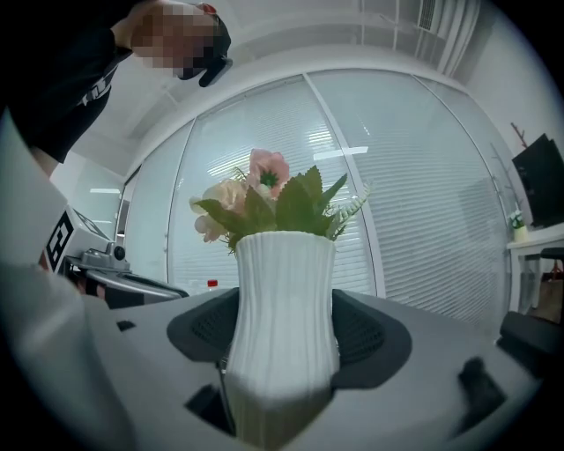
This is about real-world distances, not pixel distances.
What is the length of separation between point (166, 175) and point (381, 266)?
156.2 cm

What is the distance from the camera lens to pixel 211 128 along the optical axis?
0.88 m

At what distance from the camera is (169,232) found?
2.406ft

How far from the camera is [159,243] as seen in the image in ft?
2.44

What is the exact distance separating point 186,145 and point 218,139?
400 millimetres

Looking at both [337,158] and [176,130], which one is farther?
[176,130]

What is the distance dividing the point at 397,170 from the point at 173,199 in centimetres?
133.6

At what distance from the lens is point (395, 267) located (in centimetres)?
39.5

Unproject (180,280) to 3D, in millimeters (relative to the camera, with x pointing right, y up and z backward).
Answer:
(-602, -330, -633)

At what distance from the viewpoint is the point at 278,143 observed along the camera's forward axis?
659mm

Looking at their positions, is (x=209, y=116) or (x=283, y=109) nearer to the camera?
(x=283, y=109)

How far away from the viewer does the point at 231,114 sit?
2.824ft

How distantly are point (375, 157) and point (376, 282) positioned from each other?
529mm

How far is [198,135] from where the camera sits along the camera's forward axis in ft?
2.97

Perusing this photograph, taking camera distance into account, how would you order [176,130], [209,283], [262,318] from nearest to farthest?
1. [262,318]
2. [209,283]
3. [176,130]

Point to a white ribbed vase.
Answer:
[283,263]

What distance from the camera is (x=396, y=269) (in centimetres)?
39.2

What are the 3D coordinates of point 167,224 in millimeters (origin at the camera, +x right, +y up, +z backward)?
(-787, 2, -746)
